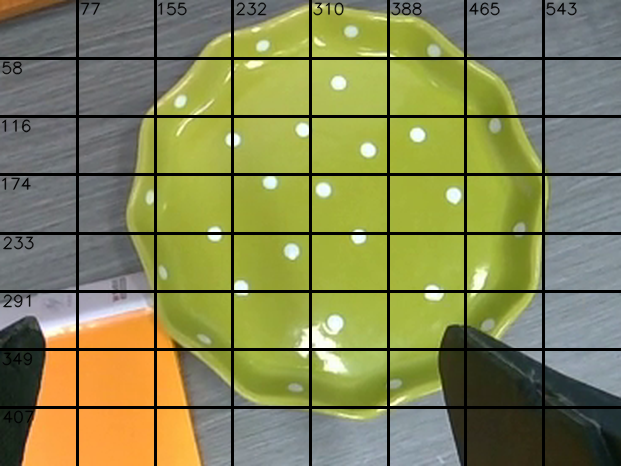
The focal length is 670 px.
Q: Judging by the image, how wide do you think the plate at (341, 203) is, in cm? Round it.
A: approx. 19 cm
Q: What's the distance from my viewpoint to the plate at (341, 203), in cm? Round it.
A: approx. 32 cm
